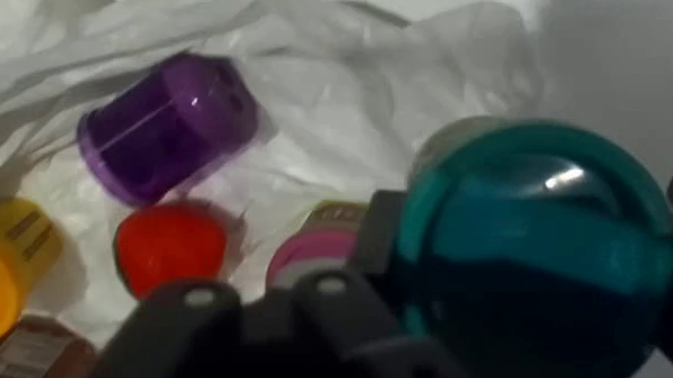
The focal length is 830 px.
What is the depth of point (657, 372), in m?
0.37
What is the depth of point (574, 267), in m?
0.15
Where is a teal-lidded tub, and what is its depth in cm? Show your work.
Location: (535, 266)
Edges: (425, 164), (651, 353)
Size in the image = sqrt((651 - 425)^2 + (353 - 164)^2) = 295 px
Real size: about 5.2 cm
Distance from the camera = focal length * real size / size in the image = 830 * 5.2 / 295 = 14.6 cm
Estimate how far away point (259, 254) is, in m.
0.37
